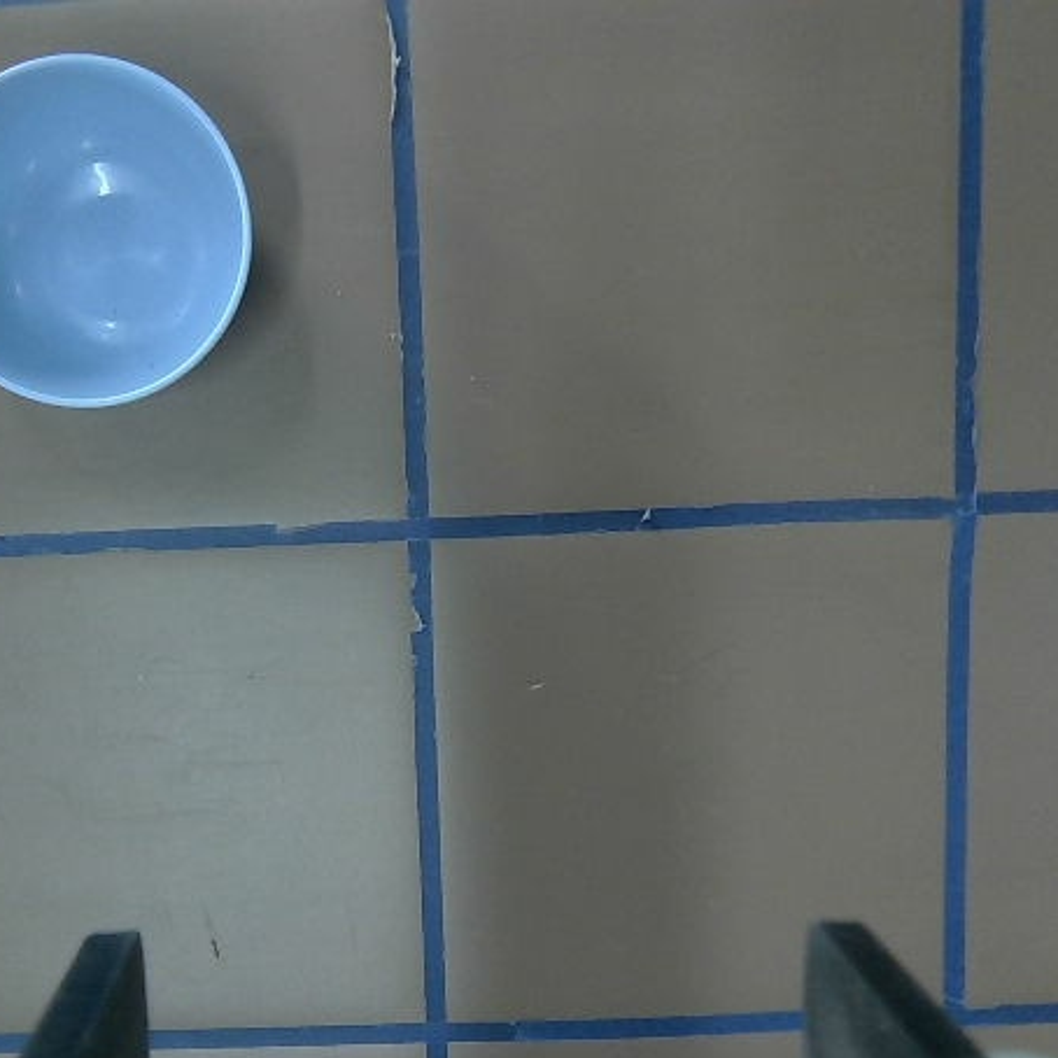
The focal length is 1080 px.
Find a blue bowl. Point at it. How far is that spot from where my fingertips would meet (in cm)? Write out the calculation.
Where the fingertips would meet: at (467, 951), depth ≈ 16.0 cm
Blue bowl: at (80, 222), depth ≈ 46.5 cm
Ahead = object depth - fingertip depth = 46.5 - 16.0 = 30.5 cm
Right of the fingertips ≈ -14.3 cm
Down from the fingertips ≈ -20.4 cm
Distance = √(ahead² + right² + down²) = √(30.5² + (-14.3)² + (-20.4)²) = 39.4 cm
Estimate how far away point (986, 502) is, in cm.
47.6
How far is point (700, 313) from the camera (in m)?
0.47
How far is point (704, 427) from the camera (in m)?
0.48
